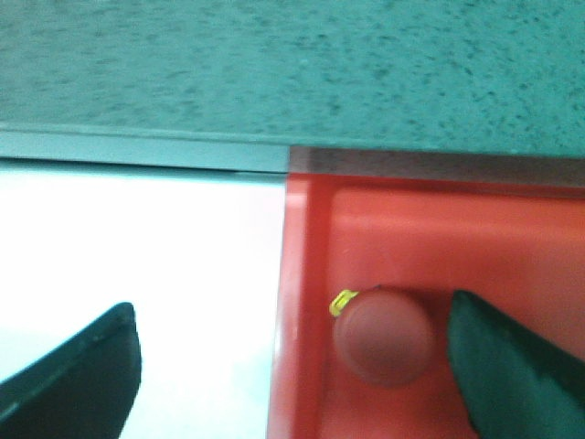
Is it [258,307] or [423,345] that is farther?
[258,307]

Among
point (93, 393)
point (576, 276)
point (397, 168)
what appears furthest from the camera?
point (576, 276)

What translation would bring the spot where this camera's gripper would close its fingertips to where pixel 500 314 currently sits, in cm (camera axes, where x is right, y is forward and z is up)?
(4.2, -1.9, 0.9)

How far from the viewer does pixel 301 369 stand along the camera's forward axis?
22.5 cm

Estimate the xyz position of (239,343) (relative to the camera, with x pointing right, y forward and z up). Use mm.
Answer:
(-29, 256, -76)

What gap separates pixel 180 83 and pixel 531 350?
0.155 m

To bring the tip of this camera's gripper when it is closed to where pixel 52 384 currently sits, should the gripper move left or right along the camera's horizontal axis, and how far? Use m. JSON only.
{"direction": "left", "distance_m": 0.043}

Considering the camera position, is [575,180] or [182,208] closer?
[575,180]

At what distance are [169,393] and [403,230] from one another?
161 mm

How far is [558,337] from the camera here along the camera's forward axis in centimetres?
23.5

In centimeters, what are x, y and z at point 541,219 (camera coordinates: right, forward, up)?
(13.6, 24.6, -0.5)

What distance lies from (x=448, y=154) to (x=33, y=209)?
251 mm

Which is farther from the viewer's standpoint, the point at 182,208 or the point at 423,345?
the point at 182,208

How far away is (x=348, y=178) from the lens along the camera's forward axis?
9.64 inches

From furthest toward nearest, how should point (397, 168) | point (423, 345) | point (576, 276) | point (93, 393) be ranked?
point (576, 276), point (397, 168), point (423, 345), point (93, 393)

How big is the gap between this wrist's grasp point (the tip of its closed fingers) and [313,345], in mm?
127

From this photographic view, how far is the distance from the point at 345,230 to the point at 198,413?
131mm

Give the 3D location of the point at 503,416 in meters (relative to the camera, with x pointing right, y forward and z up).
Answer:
(0.042, 0.090, -0.041)

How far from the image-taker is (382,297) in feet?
0.578

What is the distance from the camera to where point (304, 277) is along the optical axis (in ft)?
0.753

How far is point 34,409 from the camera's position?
7.0 centimetres

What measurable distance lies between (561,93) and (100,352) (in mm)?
172

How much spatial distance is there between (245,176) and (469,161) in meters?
0.137

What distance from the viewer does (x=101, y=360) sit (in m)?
0.092

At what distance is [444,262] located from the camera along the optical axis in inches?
9.75

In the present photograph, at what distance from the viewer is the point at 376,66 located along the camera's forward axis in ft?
0.578

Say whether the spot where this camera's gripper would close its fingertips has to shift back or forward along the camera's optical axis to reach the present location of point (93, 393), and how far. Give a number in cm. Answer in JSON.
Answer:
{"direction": "back", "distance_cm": 2.7}
